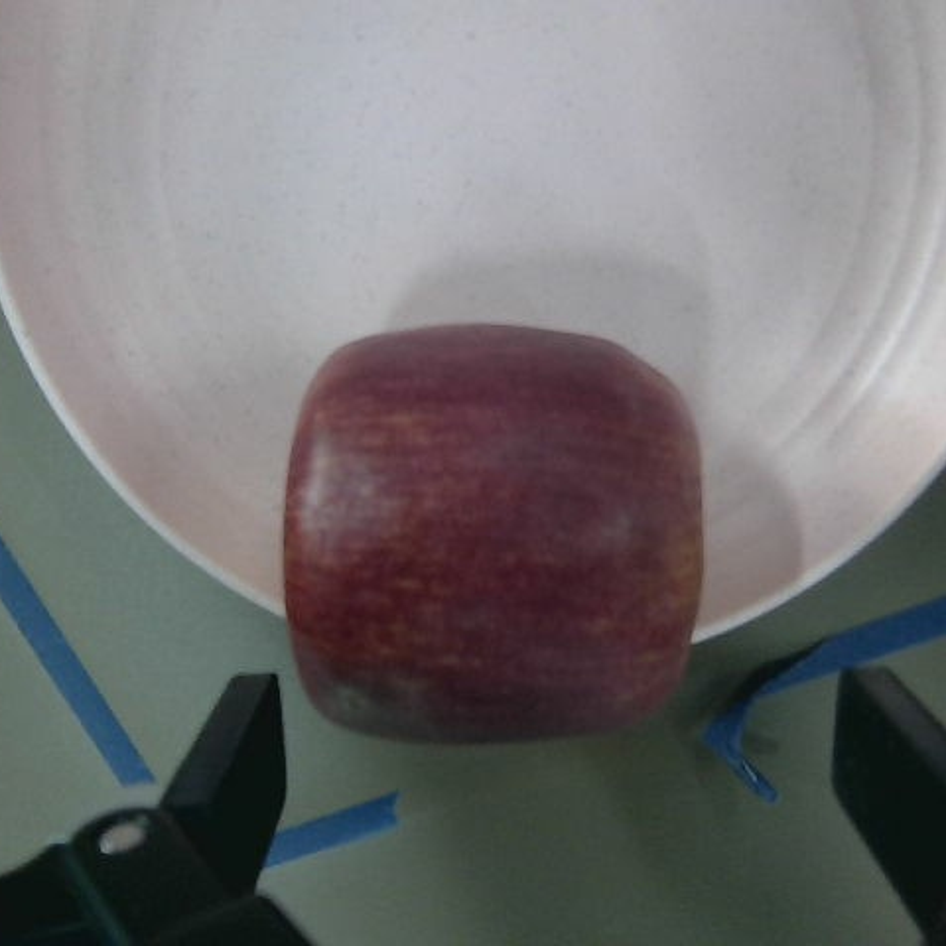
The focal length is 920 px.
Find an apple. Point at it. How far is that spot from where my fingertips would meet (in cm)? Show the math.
Where the fingertips would meet: at (557, 693), depth ≈ 15.9 cm
Apple: at (495, 523), depth ≈ 13.5 cm
Forward = object depth − fingertip depth = 13.5 − 15.9 = -2.4 cm
Right of the fingertips ≈ -1.1 cm
Down from the fingertips ≈ -3.1 cm
Distance = √(forward² + right² + down²) = √((-2.4)² + (-1.1)² + (-3.1)²) = 4.1 cm
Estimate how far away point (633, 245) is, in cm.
18.6
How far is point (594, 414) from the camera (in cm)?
14.2
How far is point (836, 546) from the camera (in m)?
0.18
